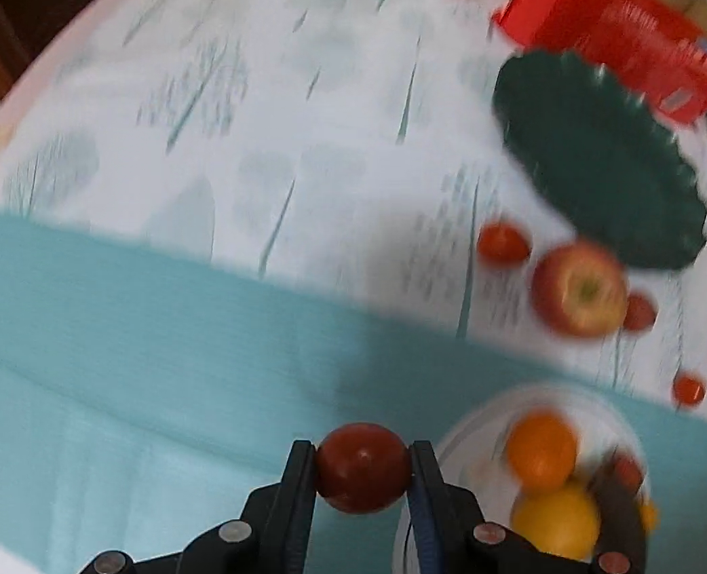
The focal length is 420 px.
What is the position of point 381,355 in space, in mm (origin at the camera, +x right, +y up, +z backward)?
(16, -40, -240)

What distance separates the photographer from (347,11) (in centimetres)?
34.9

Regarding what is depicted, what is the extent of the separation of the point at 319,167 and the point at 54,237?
193 millimetres

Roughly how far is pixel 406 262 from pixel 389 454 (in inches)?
6.60

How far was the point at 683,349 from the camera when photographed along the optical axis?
0.27m

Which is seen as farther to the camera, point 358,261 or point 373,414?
point 358,261

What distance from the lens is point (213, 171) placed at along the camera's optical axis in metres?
0.27

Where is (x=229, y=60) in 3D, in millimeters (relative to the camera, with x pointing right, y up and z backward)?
(-103, 197, -308)

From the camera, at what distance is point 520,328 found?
0.844 ft

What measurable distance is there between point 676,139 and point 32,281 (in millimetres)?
592

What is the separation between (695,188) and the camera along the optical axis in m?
0.31

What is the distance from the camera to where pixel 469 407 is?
0.24 meters

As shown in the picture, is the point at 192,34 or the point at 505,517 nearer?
the point at 505,517

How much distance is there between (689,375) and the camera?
9.82 inches

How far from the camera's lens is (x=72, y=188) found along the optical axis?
253 millimetres

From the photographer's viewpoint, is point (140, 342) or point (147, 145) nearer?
point (140, 342)

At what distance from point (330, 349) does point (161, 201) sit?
0.496 feet

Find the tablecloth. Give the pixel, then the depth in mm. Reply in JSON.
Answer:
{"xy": [119, 351], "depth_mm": 220}
